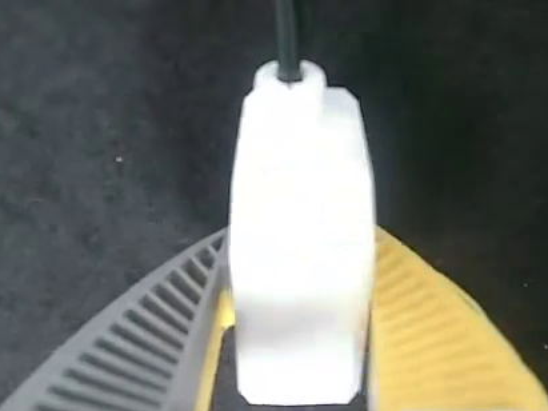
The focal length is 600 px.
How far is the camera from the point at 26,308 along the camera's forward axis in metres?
0.135

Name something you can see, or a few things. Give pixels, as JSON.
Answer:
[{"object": "white block", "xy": [303, 182]}]

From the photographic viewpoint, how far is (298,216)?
94mm

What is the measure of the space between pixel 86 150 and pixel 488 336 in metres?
0.079

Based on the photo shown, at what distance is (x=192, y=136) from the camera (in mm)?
116

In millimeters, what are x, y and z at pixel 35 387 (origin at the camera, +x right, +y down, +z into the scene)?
(-33, 25, 86)

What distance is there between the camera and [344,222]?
0.094m

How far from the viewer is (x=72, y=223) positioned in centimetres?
12.5

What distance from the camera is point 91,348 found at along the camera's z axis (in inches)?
3.65

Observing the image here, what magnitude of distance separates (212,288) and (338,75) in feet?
0.146

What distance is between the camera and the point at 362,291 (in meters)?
0.098

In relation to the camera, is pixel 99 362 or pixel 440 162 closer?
pixel 99 362

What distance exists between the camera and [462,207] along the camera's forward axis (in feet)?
0.397

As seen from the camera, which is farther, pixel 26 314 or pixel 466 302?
pixel 26 314

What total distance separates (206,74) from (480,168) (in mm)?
56

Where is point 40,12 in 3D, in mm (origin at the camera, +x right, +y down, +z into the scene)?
(-42, -34, 106)

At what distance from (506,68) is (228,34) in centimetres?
5.1
